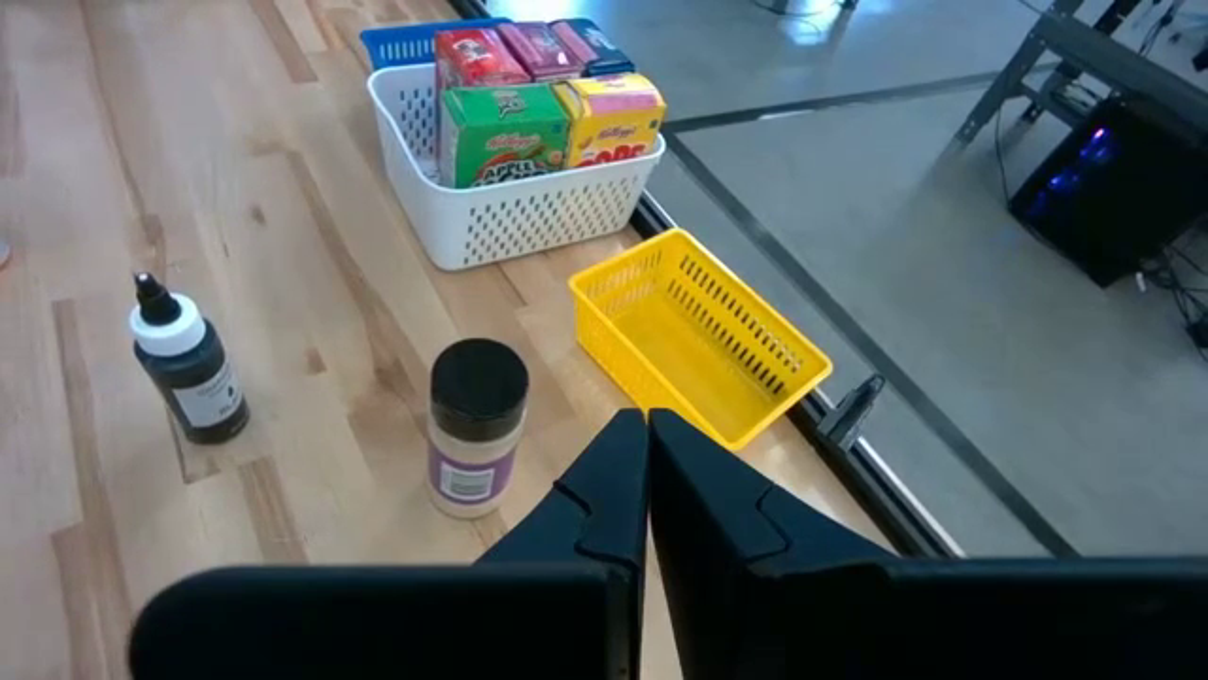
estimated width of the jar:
4.3 cm
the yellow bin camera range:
45.5 cm
